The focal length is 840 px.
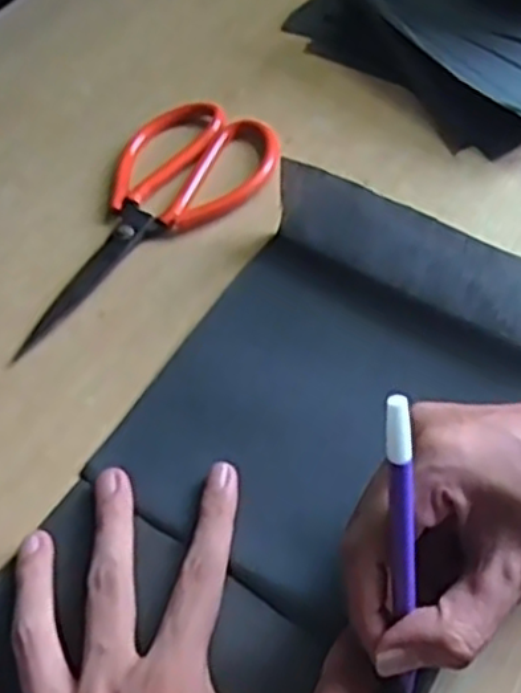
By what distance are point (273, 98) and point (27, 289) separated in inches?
8.53

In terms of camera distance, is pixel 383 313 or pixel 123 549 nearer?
pixel 123 549

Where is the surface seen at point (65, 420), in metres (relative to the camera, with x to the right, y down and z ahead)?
(-0.101, 0.037, 0.473)

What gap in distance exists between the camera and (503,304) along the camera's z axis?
1.465 ft

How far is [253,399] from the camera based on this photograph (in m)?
0.46

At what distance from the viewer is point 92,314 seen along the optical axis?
51.2cm

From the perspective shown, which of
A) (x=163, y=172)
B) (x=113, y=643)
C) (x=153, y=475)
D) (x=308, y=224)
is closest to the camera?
(x=113, y=643)

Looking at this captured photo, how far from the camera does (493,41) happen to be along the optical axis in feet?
1.88

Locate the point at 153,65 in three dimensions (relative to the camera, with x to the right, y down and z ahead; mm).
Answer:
(-83, -219, 646)

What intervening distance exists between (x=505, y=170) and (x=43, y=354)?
301 mm

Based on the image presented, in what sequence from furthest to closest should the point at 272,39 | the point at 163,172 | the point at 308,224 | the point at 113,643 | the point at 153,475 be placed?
the point at 272,39
the point at 163,172
the point at 308,224
the point at 153,475
the point at 113,643

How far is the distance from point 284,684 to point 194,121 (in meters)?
0.37

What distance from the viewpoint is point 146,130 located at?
559 millimetres

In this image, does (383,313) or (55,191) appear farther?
(55,191)

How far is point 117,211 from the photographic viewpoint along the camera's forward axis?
550 millimetres

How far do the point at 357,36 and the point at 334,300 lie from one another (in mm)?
231

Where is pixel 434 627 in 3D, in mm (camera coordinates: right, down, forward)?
(67, 106, 335)

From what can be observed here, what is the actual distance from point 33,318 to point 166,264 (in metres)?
0.08

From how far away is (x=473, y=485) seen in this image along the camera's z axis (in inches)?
13.12

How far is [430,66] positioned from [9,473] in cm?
35.6

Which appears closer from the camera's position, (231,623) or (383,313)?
(231,623)

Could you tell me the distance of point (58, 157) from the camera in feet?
2.00

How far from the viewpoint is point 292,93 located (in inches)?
23.47
